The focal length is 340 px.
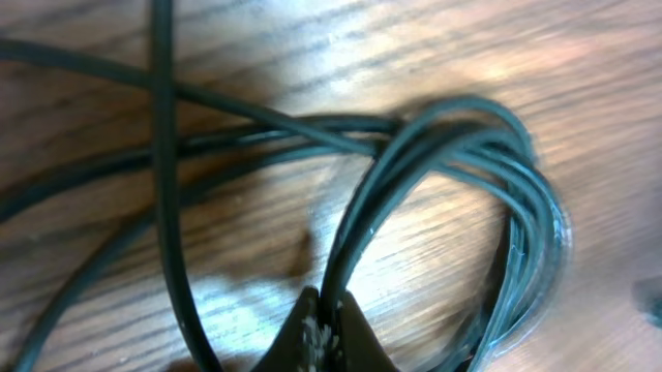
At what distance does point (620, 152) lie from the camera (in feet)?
0.453

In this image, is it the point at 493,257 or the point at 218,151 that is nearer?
the point at 218,151

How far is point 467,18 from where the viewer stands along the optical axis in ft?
0.310

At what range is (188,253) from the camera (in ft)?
0.293

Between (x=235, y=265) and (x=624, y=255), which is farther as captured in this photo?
(x=624, y=255)

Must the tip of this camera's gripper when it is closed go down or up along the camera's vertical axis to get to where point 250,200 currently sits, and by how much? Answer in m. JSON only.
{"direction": "up", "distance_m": 0.030}

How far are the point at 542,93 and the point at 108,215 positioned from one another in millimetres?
135

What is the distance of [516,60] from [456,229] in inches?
2.32

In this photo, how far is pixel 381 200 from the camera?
0.323 ft

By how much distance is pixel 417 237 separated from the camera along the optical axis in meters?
0.115

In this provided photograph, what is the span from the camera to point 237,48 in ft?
0.253

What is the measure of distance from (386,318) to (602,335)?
149mm

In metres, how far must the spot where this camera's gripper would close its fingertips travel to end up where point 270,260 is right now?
0.021

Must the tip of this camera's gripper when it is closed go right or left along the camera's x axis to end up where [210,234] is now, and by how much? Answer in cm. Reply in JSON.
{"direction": "left", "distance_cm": 3.2}

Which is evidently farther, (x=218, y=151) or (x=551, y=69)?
(x=551, y=69)

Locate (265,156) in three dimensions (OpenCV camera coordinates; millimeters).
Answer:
(-17, -8, 87)

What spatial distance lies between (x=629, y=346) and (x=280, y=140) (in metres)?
0.250

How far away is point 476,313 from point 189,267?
4.49 inches

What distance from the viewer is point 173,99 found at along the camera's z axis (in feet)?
0.248

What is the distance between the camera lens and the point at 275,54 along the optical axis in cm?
8.0

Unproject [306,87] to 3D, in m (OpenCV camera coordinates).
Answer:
(-0.006, -0.025, 0.085)

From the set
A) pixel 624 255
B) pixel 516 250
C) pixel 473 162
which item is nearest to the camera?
pixel 473 162

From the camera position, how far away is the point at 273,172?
9.0 centimetres

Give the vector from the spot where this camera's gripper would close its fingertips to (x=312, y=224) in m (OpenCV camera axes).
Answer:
(-0.005, -0.023, 0.004)

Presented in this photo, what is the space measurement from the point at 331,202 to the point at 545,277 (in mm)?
112

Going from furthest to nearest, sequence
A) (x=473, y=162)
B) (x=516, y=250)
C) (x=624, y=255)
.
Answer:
(x=624, y=255)
(x=516, y=250)
(x=473, y=162)

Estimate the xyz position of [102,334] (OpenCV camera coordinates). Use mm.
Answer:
(-61, 39, 89)
